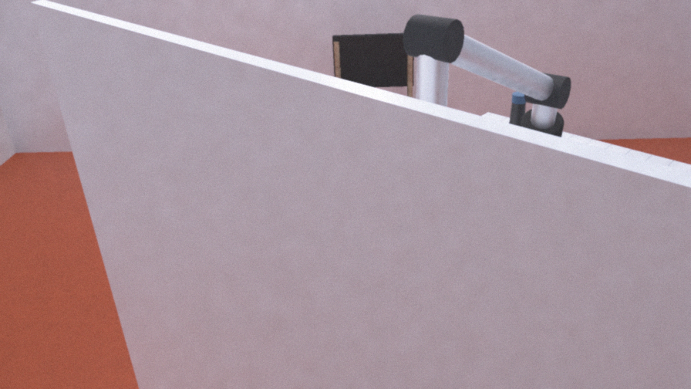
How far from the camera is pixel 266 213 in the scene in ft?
2.263

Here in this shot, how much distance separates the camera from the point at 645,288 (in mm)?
400

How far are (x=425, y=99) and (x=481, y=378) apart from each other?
1.211ft

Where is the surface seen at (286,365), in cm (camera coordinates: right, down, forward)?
(-7.6, 21.9, 79.6)

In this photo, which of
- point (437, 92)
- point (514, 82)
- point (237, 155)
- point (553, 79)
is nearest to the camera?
point (237, 155)

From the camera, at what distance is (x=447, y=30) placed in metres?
0.729

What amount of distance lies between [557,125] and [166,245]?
0.663 metres

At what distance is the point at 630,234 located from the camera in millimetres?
393

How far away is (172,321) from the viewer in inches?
40.37

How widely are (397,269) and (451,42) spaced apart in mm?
317

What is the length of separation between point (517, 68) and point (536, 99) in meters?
0.133

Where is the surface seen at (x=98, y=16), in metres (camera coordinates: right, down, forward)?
(-0.328, -0.236, 0.824)

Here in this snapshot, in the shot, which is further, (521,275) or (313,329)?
(313,329)

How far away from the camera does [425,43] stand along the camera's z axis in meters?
0.744

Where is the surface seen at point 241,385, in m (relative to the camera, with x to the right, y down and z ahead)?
(-0.156, 0.284, 0.926)

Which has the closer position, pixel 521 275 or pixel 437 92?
pixel 521 275

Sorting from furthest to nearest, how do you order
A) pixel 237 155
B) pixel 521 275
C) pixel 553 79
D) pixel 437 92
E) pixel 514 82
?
pixel 553 79
pixel 514 82
pixel 437 92
pixel 237 155
pixel 521 275

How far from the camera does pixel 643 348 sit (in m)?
0.418

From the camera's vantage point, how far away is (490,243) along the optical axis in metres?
0.477

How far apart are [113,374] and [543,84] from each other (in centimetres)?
199.6

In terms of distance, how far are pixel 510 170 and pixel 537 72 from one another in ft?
1.823

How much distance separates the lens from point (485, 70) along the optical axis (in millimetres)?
838
